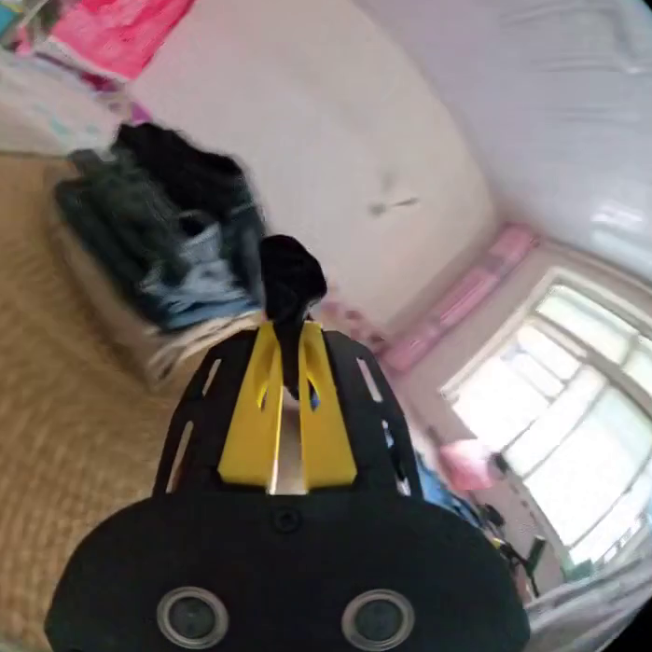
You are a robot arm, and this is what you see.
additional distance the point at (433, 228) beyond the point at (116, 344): 2.7 m
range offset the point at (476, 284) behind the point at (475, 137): 0.8 m
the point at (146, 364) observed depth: 0.3 m
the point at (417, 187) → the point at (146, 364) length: 3.2 m
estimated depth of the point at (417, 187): 2.7 m
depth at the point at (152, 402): 0.3 m
